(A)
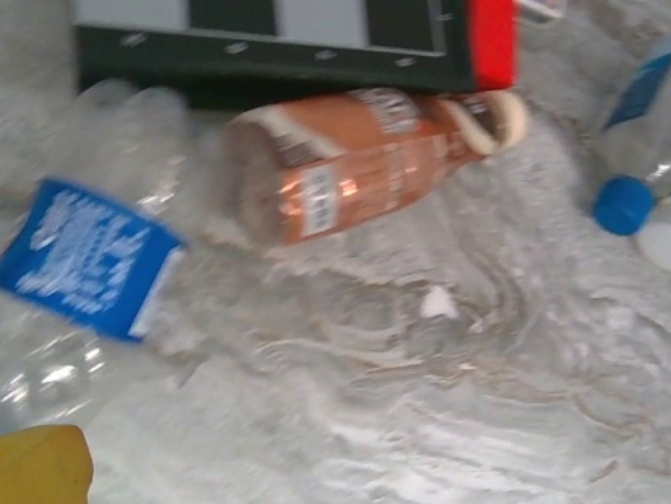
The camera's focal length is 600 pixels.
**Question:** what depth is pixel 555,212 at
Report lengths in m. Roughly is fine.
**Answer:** approximately 0.35 m

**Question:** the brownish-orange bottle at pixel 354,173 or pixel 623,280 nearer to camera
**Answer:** the brownish-orange bottle at pixel 354,173

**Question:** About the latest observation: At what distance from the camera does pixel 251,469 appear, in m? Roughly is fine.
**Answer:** approximately 0.27 m

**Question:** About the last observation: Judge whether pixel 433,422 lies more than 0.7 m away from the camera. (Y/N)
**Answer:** N

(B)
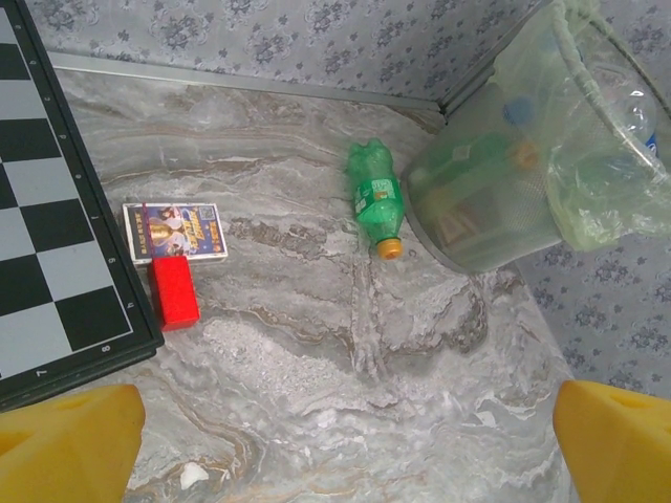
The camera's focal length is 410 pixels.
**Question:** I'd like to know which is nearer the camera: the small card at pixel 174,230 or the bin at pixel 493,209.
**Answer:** the small card

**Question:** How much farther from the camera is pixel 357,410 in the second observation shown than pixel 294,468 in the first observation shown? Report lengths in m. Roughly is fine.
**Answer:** 0.16 m

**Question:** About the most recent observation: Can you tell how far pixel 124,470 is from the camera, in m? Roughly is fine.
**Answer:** approximately 0.09 m

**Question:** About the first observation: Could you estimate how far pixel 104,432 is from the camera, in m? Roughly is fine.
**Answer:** approximately 0.25 m

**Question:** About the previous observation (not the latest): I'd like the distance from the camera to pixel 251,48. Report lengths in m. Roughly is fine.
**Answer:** approximately 0.25 m

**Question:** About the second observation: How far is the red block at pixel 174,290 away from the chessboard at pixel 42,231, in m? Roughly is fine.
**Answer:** approximately 0.11 m

